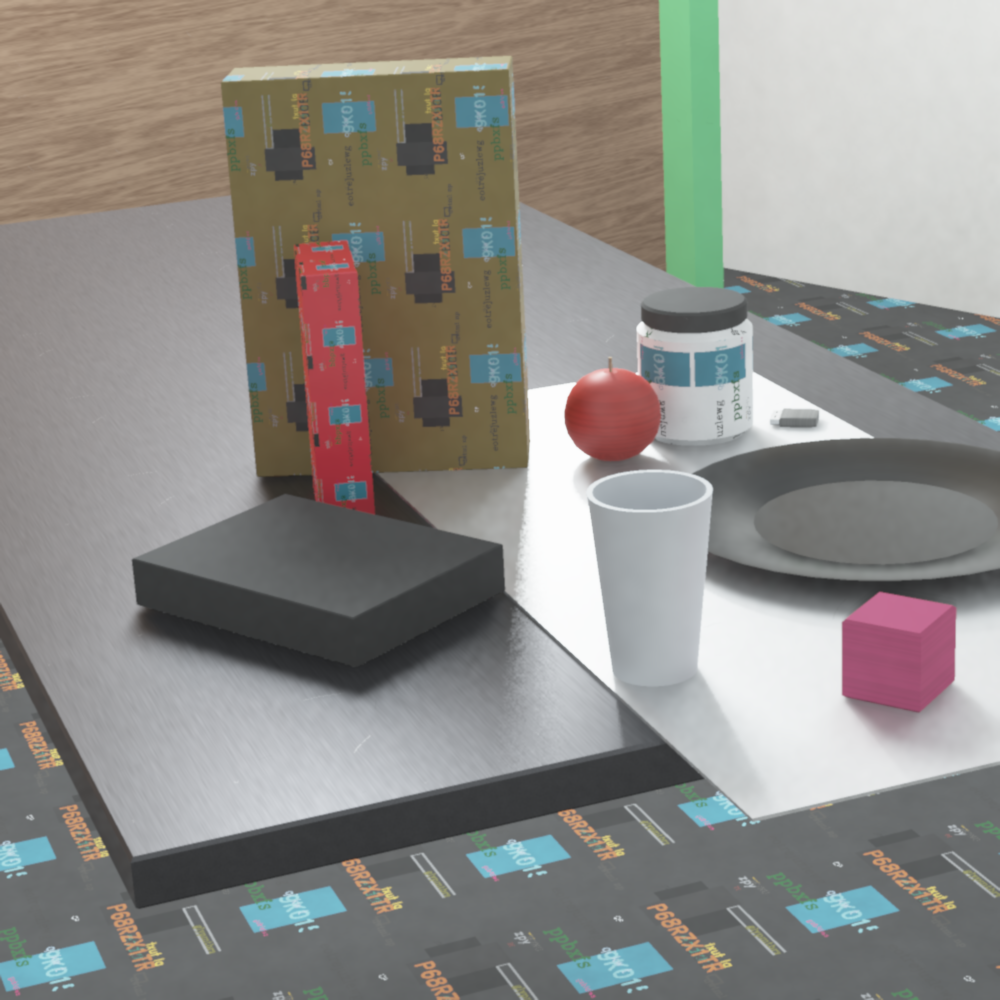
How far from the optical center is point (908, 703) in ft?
3.87

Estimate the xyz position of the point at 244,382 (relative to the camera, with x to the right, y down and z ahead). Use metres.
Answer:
(-0.202, -0.093, 1.819)

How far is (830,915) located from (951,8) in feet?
9.09

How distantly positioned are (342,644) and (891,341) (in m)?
3.75

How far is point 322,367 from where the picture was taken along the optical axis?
4.751 feet

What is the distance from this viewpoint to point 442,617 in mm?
1324

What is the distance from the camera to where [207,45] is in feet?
14.39

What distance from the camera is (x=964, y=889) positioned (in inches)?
105.99

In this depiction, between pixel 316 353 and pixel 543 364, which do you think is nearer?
pixel 316 353

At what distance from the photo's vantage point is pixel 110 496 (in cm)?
157.4

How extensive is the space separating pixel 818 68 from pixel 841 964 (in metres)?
3.05

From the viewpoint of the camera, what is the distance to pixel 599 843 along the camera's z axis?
284.4cm

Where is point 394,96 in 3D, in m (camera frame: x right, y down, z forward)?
(-0.069, -0.263, 1.497)

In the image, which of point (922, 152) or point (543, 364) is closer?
point (543, 364)

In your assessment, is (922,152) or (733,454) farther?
(922,152)

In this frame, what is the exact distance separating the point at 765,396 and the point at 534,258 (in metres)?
0.51

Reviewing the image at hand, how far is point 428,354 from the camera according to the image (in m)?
1.55
